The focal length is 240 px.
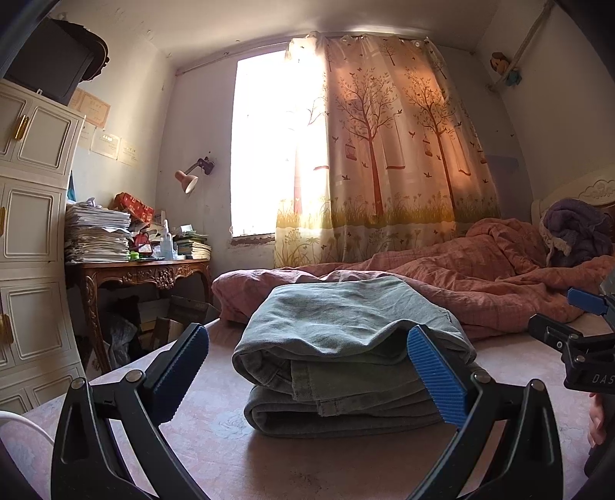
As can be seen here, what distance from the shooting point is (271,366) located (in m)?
0.220

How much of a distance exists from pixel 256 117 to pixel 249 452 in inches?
68.59

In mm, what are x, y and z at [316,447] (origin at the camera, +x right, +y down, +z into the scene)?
(11, 197, 186)

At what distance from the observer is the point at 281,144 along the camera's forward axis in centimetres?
136.2

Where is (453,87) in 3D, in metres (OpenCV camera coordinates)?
(1.133, -1.302, 1.193)

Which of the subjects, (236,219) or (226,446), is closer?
(226,446)

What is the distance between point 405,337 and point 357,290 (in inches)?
6.55

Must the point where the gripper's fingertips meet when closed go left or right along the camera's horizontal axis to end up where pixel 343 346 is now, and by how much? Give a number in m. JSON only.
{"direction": "right", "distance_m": 0.035}

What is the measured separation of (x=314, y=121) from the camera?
127.9cm

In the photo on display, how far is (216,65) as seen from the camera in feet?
4.858

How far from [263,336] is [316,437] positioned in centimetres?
12.9

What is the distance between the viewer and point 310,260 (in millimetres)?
1305

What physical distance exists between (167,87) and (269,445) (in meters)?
2.461

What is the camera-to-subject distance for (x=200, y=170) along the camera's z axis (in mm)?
1461

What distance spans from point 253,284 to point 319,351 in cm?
39.0

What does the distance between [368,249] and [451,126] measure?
1.091 metres

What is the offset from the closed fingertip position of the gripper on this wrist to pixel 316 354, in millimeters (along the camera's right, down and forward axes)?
(10, 56, 77)

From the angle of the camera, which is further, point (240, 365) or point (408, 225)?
point (408, 225)

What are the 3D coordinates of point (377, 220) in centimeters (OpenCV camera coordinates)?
(41.5, -21.3, 132.2)

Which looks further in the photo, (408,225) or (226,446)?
(408,225)

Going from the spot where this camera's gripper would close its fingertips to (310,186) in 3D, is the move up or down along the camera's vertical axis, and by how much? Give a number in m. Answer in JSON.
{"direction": "up", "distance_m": 0.432}

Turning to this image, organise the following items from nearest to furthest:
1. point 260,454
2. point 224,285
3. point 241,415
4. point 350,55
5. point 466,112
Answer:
point 260,454 < point 241,415 < point 224,285 < point 466,112 < point 350,55

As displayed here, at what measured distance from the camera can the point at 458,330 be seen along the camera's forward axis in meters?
0.210

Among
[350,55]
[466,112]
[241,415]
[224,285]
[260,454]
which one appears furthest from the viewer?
[350,55]

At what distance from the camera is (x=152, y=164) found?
4.731ft

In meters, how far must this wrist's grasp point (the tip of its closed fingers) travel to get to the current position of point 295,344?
0.097

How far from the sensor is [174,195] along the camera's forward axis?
149.2cm
